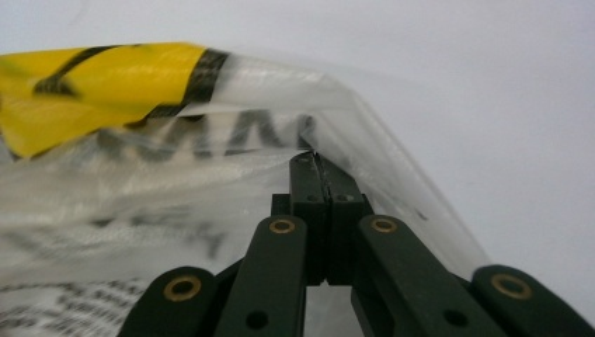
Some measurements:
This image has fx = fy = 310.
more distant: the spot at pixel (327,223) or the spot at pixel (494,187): The spot at pixel (494,187).
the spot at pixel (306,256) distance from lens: 6.8 cm.
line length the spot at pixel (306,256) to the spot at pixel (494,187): 9.3 cm.
